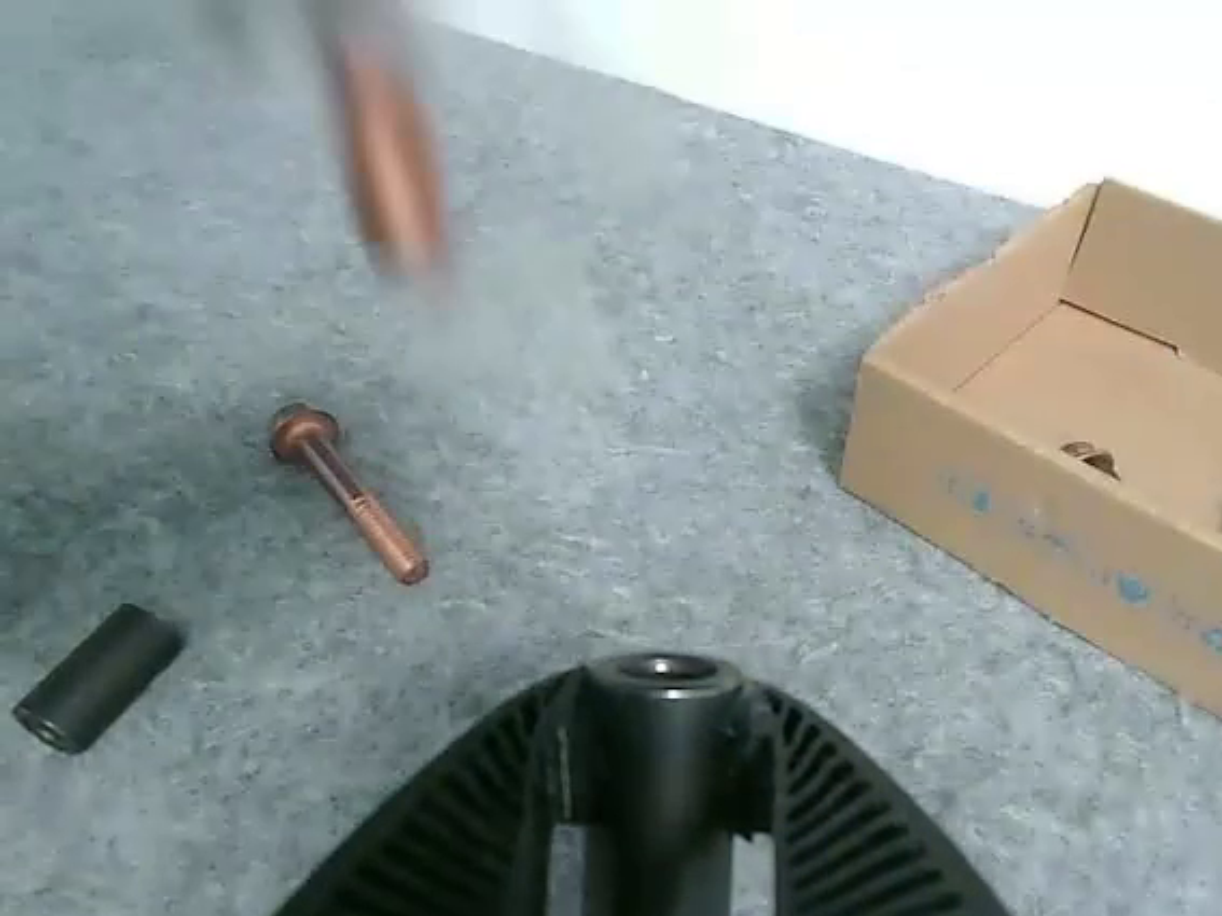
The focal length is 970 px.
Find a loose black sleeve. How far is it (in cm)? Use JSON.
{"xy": [98, 675], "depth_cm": 23.3}
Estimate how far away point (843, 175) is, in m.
0.461
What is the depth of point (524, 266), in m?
0.388
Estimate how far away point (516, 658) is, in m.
0.254
